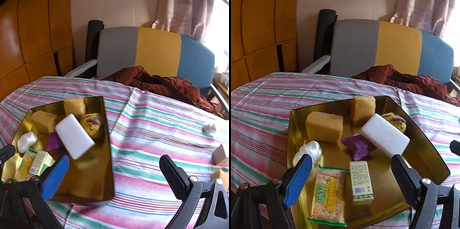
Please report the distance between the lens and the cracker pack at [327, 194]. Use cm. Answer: approximately 17cm
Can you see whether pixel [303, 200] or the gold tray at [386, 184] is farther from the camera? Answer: the gold tray at [386, 184]
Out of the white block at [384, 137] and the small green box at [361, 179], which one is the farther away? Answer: the white block
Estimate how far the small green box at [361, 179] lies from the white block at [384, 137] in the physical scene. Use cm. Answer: approximately 10cm
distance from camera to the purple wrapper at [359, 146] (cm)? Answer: approximately 24cm
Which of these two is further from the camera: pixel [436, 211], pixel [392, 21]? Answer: pixel [392, 21]
